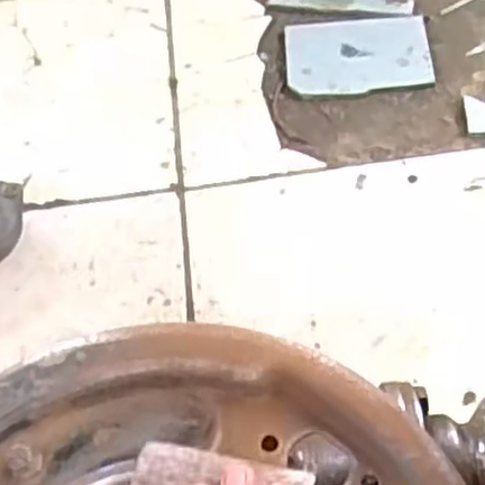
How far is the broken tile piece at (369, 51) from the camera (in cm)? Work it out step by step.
Endpoints: (285, 63), (431, 52)
True span ≈ 19.1 cm
Apparent span = √((431 − 285)² + (63 − 52)²) = 146 px
Focal length ≈ 800 px
Distance from the camera = focal length × true span / apparent span = 800 × 19.1 / 146 = 104.7 cm
